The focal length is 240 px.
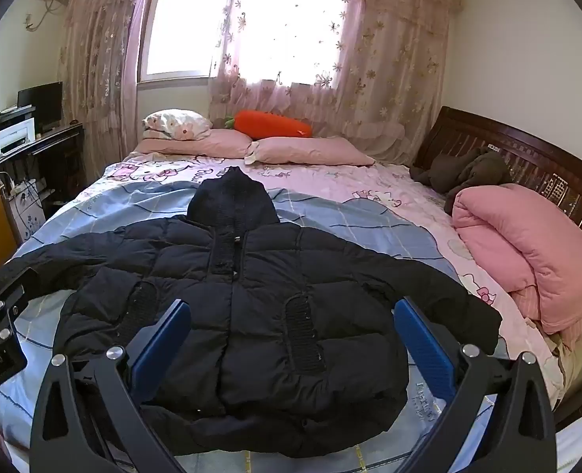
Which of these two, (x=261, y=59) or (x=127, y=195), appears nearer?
(x=127, y=195)

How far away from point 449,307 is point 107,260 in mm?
702

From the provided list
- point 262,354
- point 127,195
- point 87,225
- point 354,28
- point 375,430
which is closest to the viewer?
point 375,430

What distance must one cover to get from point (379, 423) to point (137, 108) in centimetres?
197.2

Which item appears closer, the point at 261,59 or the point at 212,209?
the point at 212,209

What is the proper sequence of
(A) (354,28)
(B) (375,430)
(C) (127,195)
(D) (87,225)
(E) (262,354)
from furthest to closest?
(A) (354,28), (C) (127,195), (D) (87,225), (E) (262,354), (B) (375,430)

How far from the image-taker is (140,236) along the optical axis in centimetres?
48.8

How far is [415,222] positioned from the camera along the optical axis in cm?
79.5

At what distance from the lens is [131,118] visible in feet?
4.170

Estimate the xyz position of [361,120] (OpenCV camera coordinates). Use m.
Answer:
(0.473, -0.785, 1.453)

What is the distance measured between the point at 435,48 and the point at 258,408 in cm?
209.1

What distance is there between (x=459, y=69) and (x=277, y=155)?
4.901 feet

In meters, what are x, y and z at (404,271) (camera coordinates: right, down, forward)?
(0.239, 0.075, 0.468)

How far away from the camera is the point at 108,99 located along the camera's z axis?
1.073m

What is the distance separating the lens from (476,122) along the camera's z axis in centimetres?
107.1

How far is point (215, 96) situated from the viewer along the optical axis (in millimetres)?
1302

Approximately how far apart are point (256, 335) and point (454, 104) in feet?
6.160

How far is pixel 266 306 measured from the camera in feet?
1.366

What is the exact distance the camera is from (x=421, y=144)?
1.550 m

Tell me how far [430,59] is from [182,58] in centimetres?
174.7

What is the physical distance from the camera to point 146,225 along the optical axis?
53.0 centimetres

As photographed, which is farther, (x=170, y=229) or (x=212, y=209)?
(x=212, y=209)

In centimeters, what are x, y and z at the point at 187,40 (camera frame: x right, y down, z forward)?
(-71.1, -132.7, 112.3)
